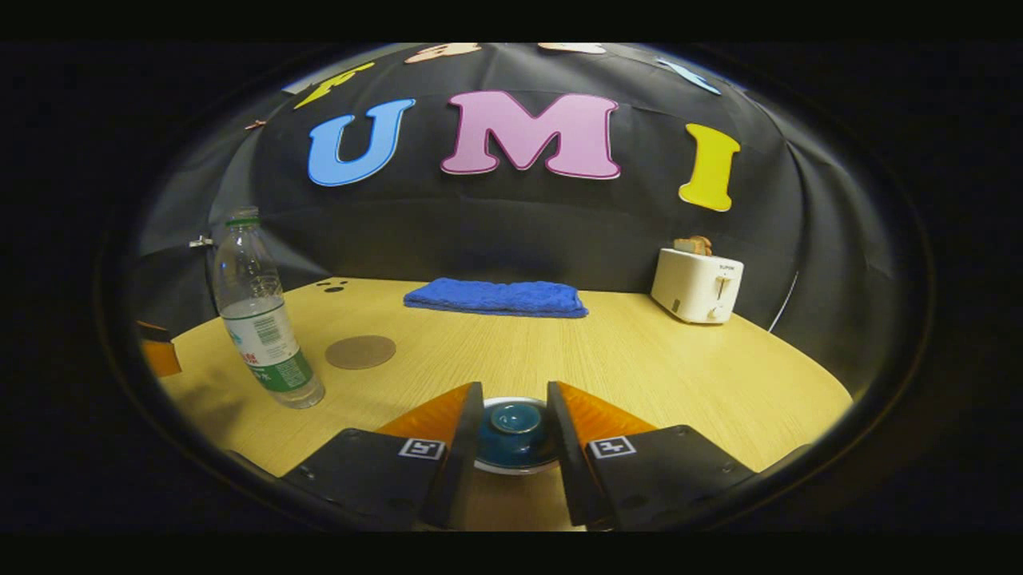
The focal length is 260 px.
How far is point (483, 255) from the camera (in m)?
0.62
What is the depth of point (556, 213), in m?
0.56
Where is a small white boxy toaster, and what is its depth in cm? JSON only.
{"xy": [698, 278], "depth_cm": 40.4}
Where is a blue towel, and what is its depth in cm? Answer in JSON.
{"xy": [531, 298], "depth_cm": 52.7}
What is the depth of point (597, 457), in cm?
6.2
